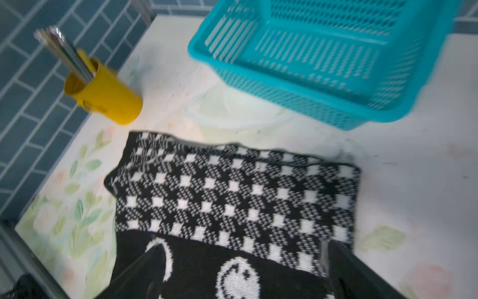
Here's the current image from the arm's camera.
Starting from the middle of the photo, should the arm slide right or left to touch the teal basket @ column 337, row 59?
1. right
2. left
1. right

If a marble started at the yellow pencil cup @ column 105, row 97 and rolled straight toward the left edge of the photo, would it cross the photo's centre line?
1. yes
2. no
2. no

